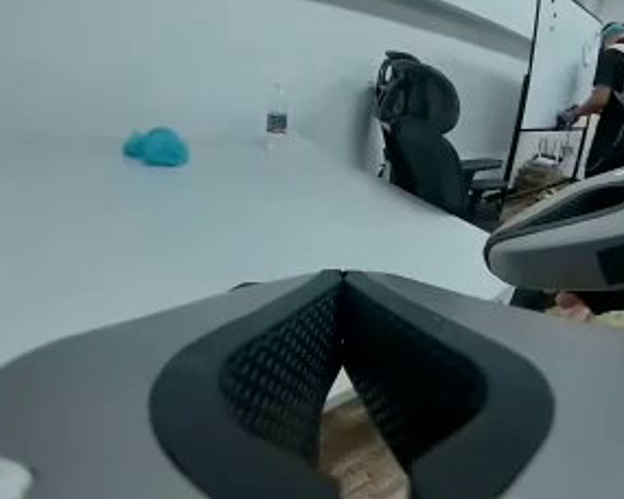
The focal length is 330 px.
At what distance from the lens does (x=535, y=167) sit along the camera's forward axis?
102.70 inches

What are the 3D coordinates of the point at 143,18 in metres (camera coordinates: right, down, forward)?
(-0.587, -0.708, 0.842)

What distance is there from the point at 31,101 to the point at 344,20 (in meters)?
1.256

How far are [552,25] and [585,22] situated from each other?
54.3 centimetres

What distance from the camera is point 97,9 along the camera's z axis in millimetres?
762

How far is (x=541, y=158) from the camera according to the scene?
267.5cm

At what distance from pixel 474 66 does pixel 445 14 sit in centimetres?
44.9

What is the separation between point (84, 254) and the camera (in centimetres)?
46.5

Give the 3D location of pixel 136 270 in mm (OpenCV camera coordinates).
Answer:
(-246, 41, 465)

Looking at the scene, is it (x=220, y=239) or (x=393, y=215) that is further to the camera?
(x=393, y=215)

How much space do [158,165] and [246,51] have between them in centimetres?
60.3

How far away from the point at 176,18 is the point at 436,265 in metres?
1.096

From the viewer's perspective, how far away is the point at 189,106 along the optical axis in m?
1.085

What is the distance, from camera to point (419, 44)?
1419mm

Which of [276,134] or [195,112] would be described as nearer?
[276,134]

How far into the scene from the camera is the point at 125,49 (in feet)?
2.874

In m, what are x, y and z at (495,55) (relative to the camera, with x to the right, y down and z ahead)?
(1.262, -1.219, 1.746)

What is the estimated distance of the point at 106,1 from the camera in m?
0.757

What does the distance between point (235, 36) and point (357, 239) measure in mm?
923

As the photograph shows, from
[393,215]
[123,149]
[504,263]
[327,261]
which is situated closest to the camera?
[504,263]

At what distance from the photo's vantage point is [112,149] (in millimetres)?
849

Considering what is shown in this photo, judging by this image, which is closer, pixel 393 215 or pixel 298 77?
pixel 393 215

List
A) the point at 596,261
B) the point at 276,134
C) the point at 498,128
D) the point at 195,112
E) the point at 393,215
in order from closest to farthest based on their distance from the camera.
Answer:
the point at 596,261, the point at 393,215, the point at 276,134, the point at 195,112, the point at 498,128
